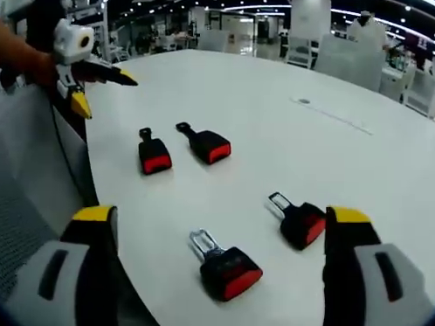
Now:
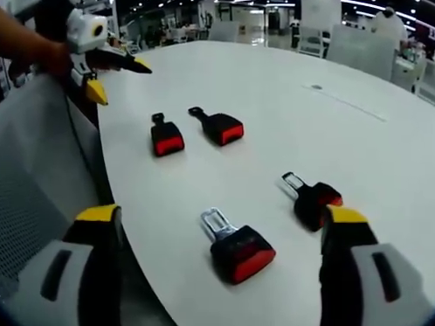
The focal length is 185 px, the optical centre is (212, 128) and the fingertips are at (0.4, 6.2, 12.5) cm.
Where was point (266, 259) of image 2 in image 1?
[254, 278]
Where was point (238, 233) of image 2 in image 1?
[226, 254]
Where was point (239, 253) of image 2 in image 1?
[228, 273]
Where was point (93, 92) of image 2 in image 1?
[77, 105]
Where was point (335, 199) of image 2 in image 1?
[321, 219]
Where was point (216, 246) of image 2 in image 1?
[205, 265]
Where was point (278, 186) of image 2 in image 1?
[265, 206]
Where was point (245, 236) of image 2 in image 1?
[233, 256]
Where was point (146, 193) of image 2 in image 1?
[135, 212]
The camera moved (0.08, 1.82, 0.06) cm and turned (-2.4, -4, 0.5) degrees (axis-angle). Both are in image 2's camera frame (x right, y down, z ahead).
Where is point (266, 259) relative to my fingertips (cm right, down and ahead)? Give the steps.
In image 1: (254, 278)
Lens distortion: too large to triangulate
Depth by eye: about 13.1 cm
Right of the camera: about 4.9 cm
Down from the camera: about 11.8 cm
Offset = (right, down, depth) - fingertips = (4.9, 11.8, 13.1) - (0.4, 6.2, 12.5) = (4.5, 5.6, 0.6) cm
Would closing now pinch that exact spot? no
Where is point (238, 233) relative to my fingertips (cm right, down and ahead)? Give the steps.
In image 1: (226, 254)
Lens distortion: too large to triangulate
Depth by eye: about 15.3 cm
Right of the camera: about 2.4 cm
Down from the camera: about 10.0 cm
Offset = (right, down, depth) - fingertips = (2.4, 10.0, 15.3) - (0.4, 6.2, 12.5) = (2.0, 3.8, 2.8) cm
Would closing now pinch that exact spot? no
